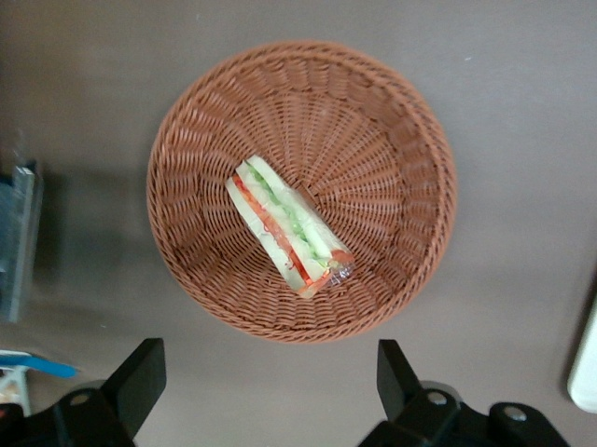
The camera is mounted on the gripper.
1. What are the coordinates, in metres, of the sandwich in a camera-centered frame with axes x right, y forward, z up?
(-0.009, 0.306, 0.001)
